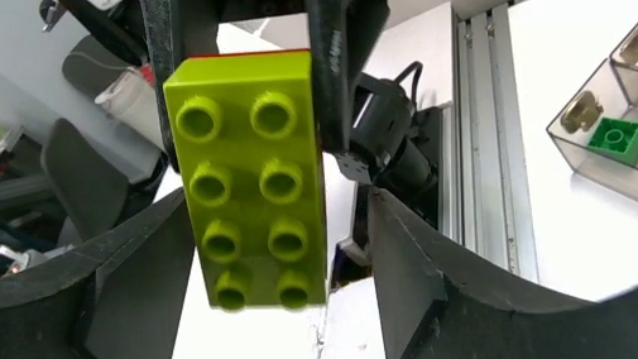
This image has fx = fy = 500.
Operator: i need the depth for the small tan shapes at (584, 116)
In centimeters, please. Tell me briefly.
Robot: 41.6 cm, roughly.
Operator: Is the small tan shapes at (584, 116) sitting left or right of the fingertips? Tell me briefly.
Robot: Right, as far as I can tell.
